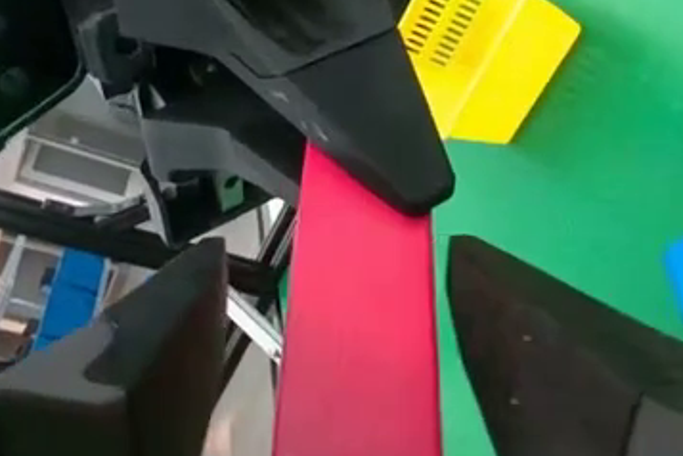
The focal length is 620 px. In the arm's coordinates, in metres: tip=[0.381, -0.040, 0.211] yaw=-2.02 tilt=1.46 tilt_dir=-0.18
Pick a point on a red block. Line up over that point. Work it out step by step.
Red block: pixel (358, 412)
Spot straight below the gripper: (345, 264)
Gap right in the image ≈ -0.006 m, ignoring height (the point only appears right of the landing spot because of the viewpoint)
Gap up in the image ≈ -0.025 m
Image right, in the arm's axes = (cos(yaw), sin(yaw)) = (cos(-2.02), sin(-2.02)) = (-0.434, -0.901)
Image up, in the arm's axes = (-sin(yaw), cos(yaw)) = (0.901, -0.434)
Move = gap right × image right + gap up × image up = -0.006 × (-0.434, -0.901) + (-0.025) × (0.901, -0.434) = (-0.020, 0.016) m
New position = tip + move = (0.381, -0.040) + (-0.020, 0.016) = (0.361, -0.024) m
Distance to move = √((-0.020)² + 0.016²) = 0.026 m
Lined up before moving (within 0.02 m)? 0.026 ≥ 0.02, so no
